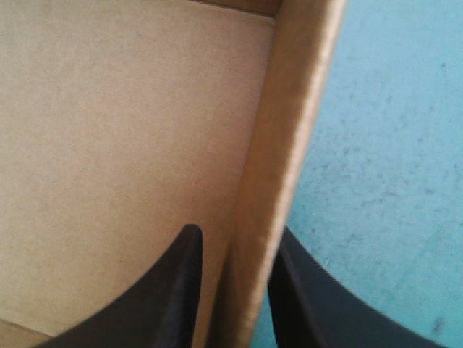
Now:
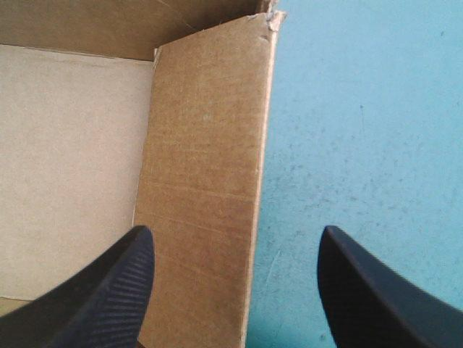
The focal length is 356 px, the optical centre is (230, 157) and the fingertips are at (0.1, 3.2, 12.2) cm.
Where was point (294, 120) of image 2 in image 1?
[348, 86]
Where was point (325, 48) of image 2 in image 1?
out of view
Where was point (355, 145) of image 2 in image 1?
[434, 118]
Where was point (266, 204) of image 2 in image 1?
[309, 200]
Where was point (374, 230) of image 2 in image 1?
[456, 232]
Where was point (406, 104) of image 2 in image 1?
out of view
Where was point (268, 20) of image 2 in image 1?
out of view
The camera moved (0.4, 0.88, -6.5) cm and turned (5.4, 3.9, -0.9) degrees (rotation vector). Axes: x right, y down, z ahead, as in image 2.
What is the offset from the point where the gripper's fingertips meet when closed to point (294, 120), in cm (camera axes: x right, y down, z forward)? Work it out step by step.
Match in image 1: (348, 86)
Lens distortion: small
With the camera's turn undone = (348, 86) rotated by (-5.4, -3.9, 0.9) degrees = (321, 123)
Disparity in x = 321 - 294 = 27 px
Pixels from centre = 321 - 230 = 91 px
Depth = (focal length * move right - pixels from centre * move ahead) / disparity = (356 * 0.4 - 91 * (-6.5)) / 27 = (142.4 - (-591.5)) / 27 = 733.9 / 27 = 27.2 cm
Right of the camera = (x - centre x) * depth / focal length = (294 - 230) * 27.2 / 356 = 4.9 cm
Down from the camera = (y - centre y) * depth / focal length = (120 - 157) * 27.2 / 356 = -2.8 cm
From the fingertips = (right, down, depth) - fingertips = (4.9, -2.8, 27.2) - (0.1, 3.2, 12.2) = (4.8, -6.0, 15.0) cm
Would the fingertips close on that exact spot? no
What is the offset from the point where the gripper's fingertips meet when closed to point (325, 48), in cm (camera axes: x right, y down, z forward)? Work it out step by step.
Match in image 1: out of view, so can't triangulate
Depth: about 27.8 cm
Right of the camera: about 7.3 cm
Down from the camera: about -8.4 cm
From the fingertips = (right, down, depth) - fingertips = (7.3, -8.4, 27.8) - (0.1, 3.2, 12.2) = (7.2, -11.6, 15.6) cm
Would the fingertips close on that exact spot? no
